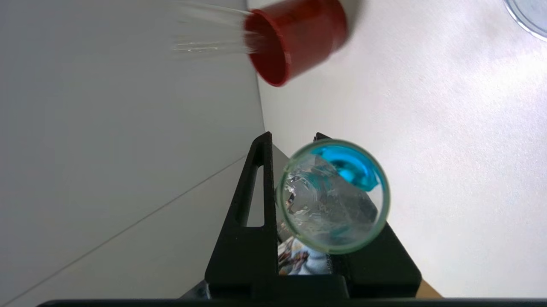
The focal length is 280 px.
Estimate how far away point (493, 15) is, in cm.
19.2
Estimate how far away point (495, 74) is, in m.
0.209
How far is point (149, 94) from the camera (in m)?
0.423
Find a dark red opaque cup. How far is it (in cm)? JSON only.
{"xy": [301, 26], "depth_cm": 25.8}
